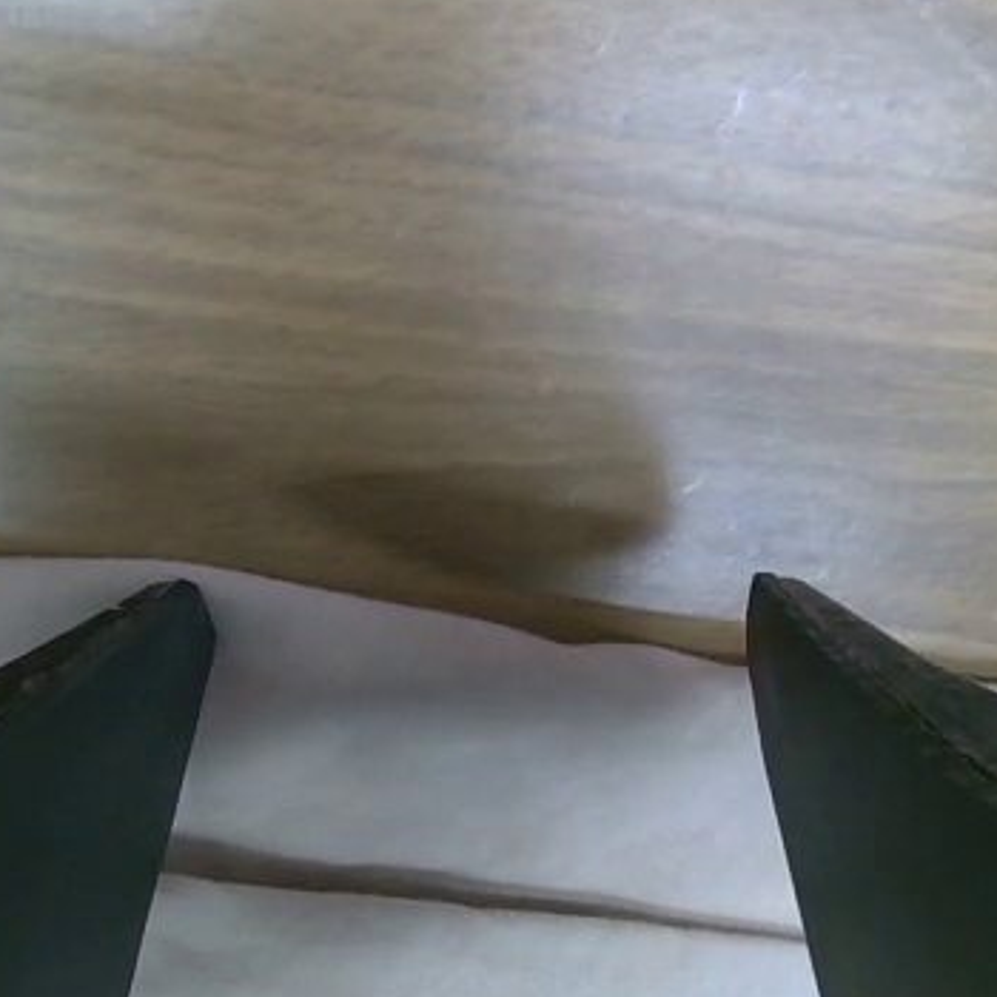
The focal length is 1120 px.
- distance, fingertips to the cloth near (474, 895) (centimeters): 5.5
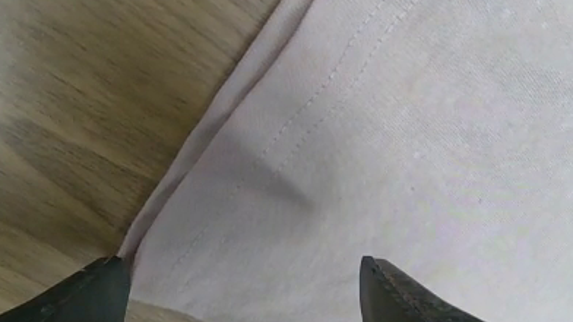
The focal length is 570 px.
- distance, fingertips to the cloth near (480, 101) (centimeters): 8.2
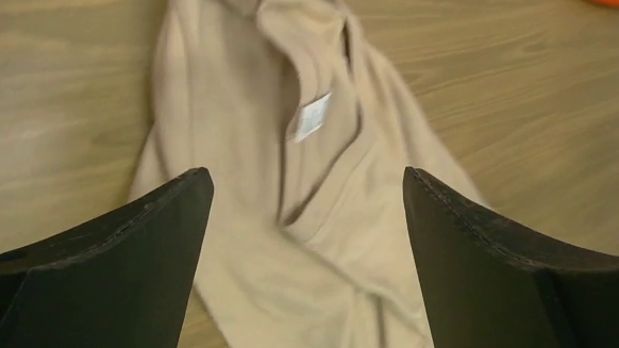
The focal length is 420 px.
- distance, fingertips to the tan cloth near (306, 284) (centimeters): 19.6
